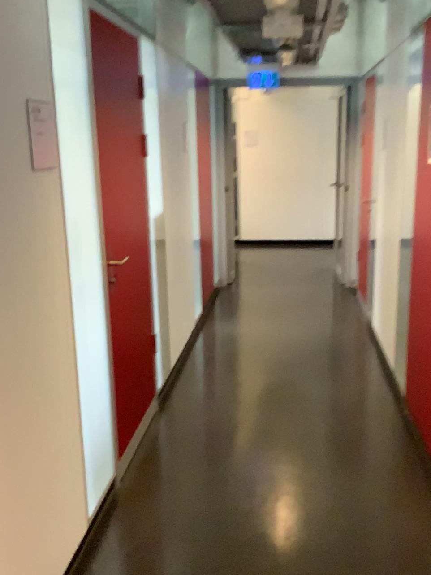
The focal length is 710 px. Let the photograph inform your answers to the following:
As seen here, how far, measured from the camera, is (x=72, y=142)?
2.57m

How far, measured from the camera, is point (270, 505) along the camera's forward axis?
3.12 metres

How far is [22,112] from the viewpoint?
7.04 feet

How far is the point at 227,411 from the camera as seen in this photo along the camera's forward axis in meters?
4.26

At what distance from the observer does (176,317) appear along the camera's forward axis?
4.84 m

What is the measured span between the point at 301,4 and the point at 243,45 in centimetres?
124

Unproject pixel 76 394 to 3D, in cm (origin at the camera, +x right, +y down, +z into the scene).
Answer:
(-52, 40, 269)

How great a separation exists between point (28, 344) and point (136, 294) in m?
1.24

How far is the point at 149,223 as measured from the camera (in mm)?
3686

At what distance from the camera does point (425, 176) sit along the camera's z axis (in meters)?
3.70

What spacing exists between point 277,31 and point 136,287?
2.23 metres

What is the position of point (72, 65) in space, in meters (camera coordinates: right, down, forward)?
(-0.51, -0.80, 2.63)

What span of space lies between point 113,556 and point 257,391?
6.52 ft

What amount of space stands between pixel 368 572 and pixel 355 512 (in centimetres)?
45

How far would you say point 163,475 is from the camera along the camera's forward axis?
3450mm

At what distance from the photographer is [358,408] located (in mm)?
4216

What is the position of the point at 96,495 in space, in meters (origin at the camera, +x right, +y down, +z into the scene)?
(-0.50, 0.88, 2.99)
